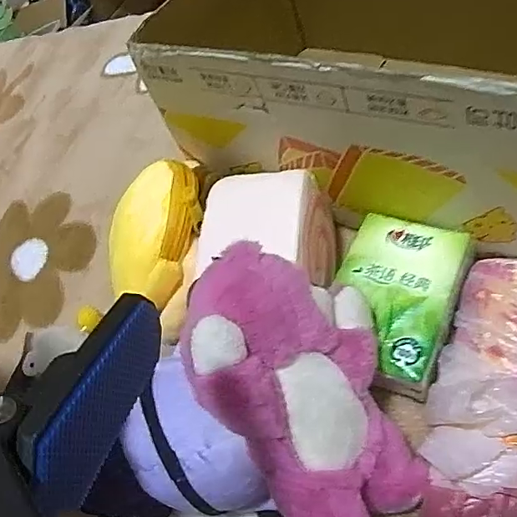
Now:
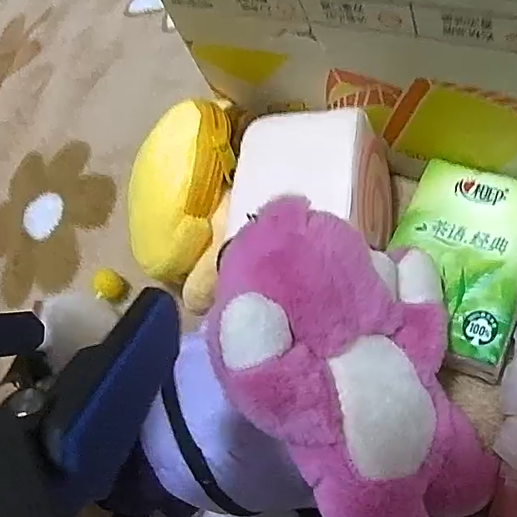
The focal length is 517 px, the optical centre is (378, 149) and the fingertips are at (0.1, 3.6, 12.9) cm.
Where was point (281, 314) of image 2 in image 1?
[238, 331]
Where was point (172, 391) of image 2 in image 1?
[150, 402]
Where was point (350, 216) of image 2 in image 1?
[297, 259]
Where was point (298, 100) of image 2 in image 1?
[255, 162]
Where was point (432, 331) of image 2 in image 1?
[363, 351]
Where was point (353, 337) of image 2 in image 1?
[296, 352]
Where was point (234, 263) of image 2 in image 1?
[201, 294]
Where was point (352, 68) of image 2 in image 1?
[298, 136]
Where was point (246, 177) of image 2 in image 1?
[211, 227]
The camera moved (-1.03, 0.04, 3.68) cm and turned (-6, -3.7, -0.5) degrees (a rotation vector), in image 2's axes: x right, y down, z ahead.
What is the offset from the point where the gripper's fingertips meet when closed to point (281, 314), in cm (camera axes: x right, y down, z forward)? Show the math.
In image 1: (238, 331)
Lens distortion: too large to triangulate
Depth ≈ 11.6 cm
Right of the camera ≈ -2.3 cm
Down from the camera ≈ 3.9 cm
From the fingertips = (right, down, depth) − fingertips = (-2.3, 3.9, 11.6) − (0.1, 3.6, 12.9) = (-2.4, 0.3, -1.3) cm
Would the fingertips close on that exact spot? maybe
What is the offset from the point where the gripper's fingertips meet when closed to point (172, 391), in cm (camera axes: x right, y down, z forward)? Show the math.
In image 1: (150, 402)
Lens distortion: too large to triangulate
Depth ≈ 14.2 cm
Right of the camera ≈ -6.6 cm
Down from the camera ≈ 7.7 cm
From the fingertips = (right, down, depth) − fingertips = (-6.6, 7.7, 14.2) − (0.1, 3.6, 12.9) = (-6.7, 4.1, 1.3) cm
Would the fingertips close on that exact spot? no
